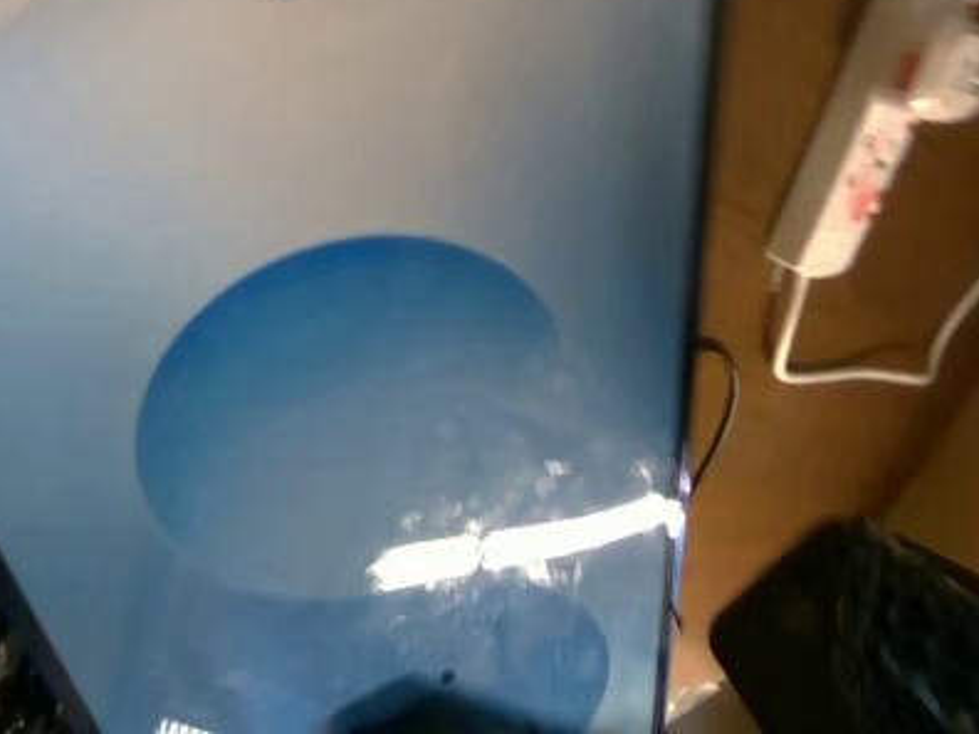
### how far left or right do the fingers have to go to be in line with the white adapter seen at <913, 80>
Looks like 21.9 centimetres right.

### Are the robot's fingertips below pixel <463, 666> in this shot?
No.

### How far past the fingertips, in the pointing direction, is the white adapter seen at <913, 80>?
About 32.6 centimetres.

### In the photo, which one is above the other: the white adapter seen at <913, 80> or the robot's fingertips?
The white adapter seen at <913, 80> appears above the robot's fingertips in the photo.

